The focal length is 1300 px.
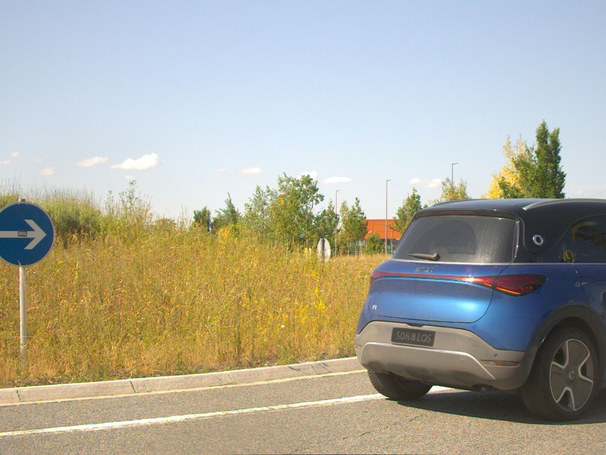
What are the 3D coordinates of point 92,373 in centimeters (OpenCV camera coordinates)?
(-185, 127, 1140)

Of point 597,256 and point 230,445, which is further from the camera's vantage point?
point 597,256

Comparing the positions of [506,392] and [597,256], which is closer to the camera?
[506,392]

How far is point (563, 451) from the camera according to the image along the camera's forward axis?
8272 mm

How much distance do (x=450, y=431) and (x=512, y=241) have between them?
4.62 feet

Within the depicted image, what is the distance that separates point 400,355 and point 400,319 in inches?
10.0

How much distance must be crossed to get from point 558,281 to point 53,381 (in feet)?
15.2

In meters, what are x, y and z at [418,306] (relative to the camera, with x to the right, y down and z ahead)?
(0.82, 0.56, 9.15)

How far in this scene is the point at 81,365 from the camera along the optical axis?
1160cm

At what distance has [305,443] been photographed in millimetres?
8627

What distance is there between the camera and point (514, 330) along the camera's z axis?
8.83 m

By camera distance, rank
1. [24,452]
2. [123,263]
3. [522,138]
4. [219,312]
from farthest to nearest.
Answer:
[522,138] > [123,263] > [219,312] > [24,452]

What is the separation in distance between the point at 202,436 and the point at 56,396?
2220 mm

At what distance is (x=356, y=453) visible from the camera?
825 centimetres

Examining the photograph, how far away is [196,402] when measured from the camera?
10481 mm

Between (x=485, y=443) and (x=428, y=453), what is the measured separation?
0.52 meters

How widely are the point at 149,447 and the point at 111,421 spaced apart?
115 centimetres

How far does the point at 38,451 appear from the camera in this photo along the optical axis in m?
8.43

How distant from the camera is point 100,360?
1174cm

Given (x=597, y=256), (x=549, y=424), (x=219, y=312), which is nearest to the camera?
(x=549, y=424)

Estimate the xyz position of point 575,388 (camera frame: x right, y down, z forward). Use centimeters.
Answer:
(194, 114, 925)

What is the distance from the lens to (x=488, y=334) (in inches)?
349

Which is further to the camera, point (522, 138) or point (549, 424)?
point (522, 138)
